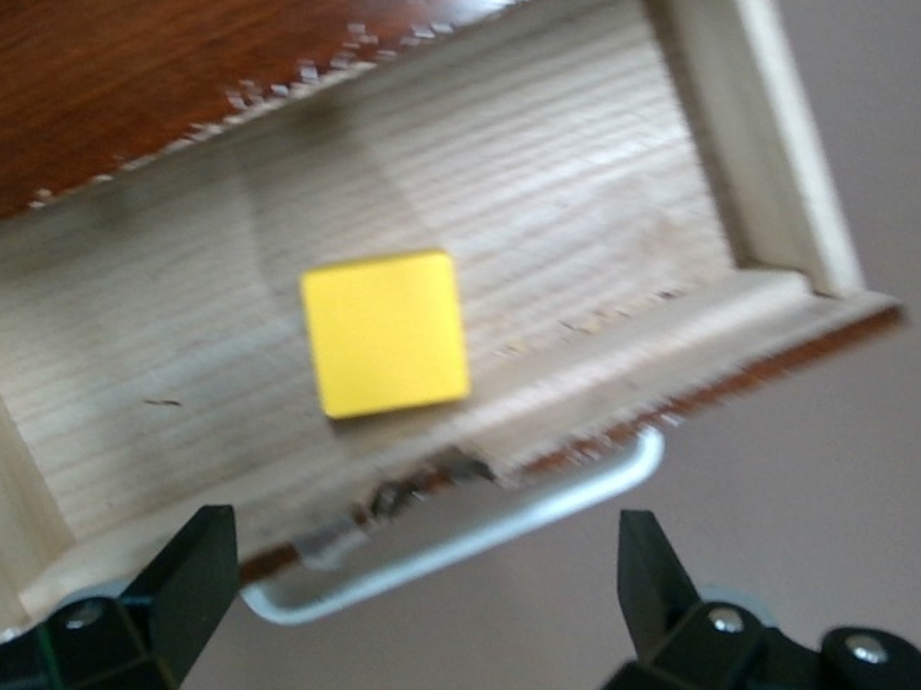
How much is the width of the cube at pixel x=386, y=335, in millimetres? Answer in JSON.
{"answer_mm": 51}
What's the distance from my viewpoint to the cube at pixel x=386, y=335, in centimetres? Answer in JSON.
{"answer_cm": 21.8}
